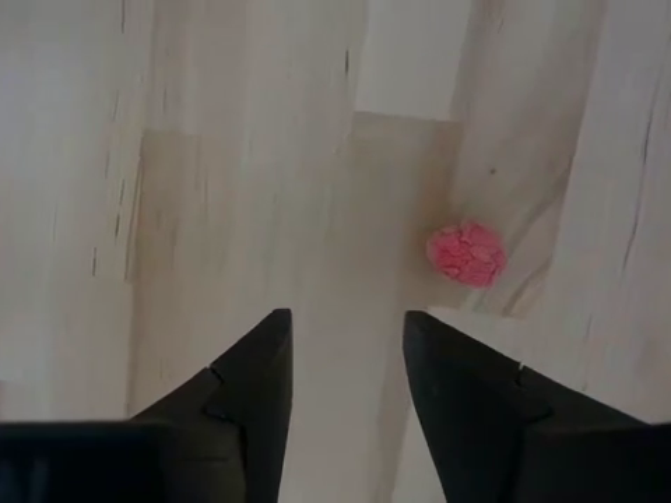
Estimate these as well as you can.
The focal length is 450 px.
Please compare pixel (541, 20) and pixel (24, 405) and say which is nearer to the camera.
[A] pixel (541, 20)
[B] pixel (24, 405)
A

is pixel (21, 382) more distant from the lens than pixel (460, 147)
[A] No
[B] Yes
B

camera to pixel (456, 118) distance pls
[A] 388 mm
[B] 193 mm
B

Quick one: depth of pixel (66, 414)?
[A] 227 mm
[B] 113 mm
[C] 457 mm
[D] 56 mm
A

Please tell me the depth of pixel (316, 361) as seen from the camera.
[A] 71 mm
[B] 213 mm
[C] 123 mm
B

